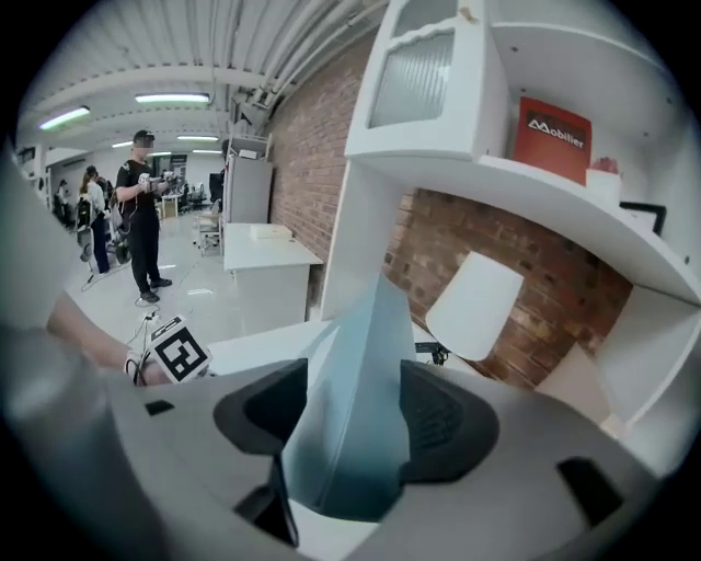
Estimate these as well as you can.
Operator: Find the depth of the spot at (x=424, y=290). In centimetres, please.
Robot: 58.8
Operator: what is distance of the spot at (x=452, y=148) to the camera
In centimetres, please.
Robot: 17.4
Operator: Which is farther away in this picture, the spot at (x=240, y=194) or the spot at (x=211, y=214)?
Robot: spot at (x=211, y=214)
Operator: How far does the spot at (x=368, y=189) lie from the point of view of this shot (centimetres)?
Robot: 43.2
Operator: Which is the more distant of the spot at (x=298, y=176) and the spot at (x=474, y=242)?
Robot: spot at (x=298, y=176)
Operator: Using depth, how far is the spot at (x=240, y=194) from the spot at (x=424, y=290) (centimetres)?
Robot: 235.6
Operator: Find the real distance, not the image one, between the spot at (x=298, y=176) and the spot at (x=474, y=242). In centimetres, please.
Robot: 154.4
